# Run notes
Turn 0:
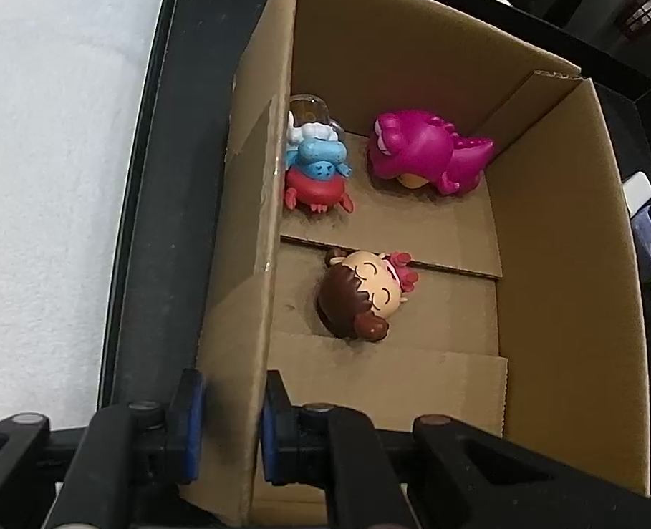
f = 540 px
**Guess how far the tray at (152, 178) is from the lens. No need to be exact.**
0.23 m.

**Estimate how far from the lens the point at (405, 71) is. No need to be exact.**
Its depth is about 0.22 m.

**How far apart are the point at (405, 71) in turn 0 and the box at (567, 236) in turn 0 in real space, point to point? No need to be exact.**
Looks like 0.10 m.

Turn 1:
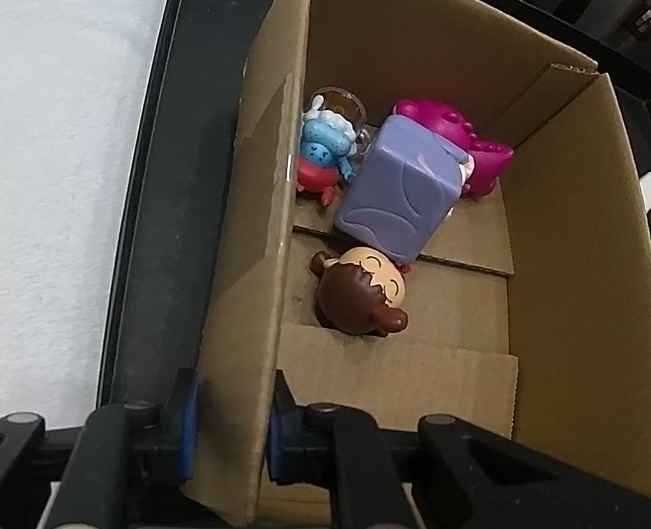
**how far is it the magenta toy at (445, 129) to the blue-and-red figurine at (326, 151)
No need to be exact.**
Estimated: 0.05 m.

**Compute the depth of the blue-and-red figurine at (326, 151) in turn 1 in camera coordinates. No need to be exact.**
About 0.21 m from the camera.

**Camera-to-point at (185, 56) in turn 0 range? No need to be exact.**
Roughly 0.26 m from the viewpoint.

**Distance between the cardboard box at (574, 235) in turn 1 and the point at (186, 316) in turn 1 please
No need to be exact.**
About 0.16 m.

